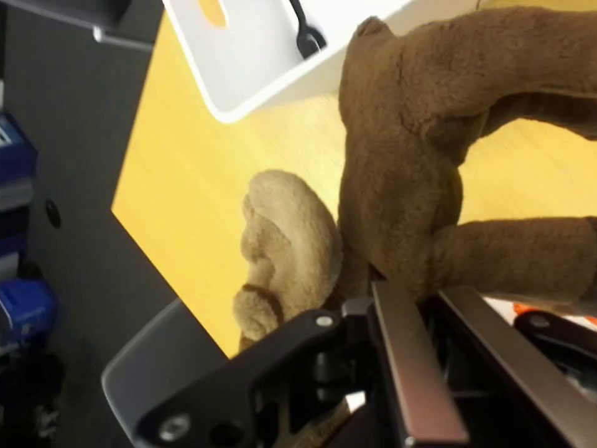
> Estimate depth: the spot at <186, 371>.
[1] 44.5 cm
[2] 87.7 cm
[2] 87.7 cm
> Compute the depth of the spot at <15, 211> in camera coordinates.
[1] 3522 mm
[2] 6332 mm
[1] 3522 mm
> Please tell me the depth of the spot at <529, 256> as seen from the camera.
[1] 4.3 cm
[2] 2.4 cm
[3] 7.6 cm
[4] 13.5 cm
[4] 13.5 cm
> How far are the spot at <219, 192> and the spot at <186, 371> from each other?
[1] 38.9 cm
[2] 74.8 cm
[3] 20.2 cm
[1] 38.9 cm
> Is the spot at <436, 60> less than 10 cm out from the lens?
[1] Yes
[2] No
[2] No
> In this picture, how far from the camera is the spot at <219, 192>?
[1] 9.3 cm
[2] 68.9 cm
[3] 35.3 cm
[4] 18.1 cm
[2] 68.9 cm
